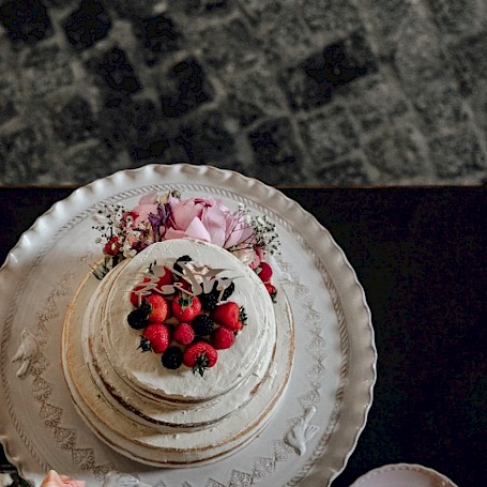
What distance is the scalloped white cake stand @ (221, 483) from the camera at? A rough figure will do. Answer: approx. 115 cm
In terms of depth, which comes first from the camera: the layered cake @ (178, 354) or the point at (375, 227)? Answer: the layered cake @ (178, 354)
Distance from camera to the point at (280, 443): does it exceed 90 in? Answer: no
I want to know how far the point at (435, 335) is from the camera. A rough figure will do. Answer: approx. 131 cm
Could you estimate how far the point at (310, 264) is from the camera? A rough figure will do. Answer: approx. 121 cm
